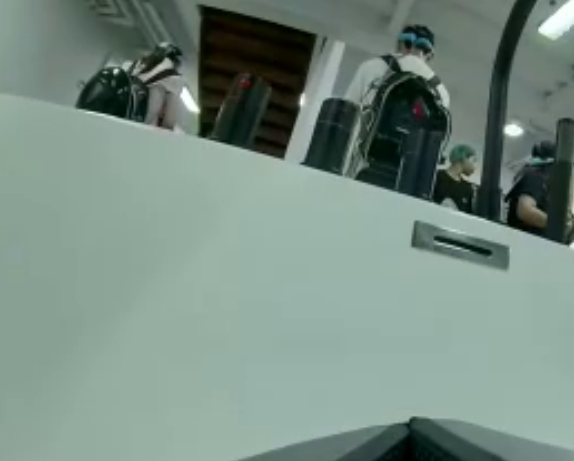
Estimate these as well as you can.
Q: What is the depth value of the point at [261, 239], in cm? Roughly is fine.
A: 30
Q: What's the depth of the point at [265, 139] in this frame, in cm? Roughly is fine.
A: 451
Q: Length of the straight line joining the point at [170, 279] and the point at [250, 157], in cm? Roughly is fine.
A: 13
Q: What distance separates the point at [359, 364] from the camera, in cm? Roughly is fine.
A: 28
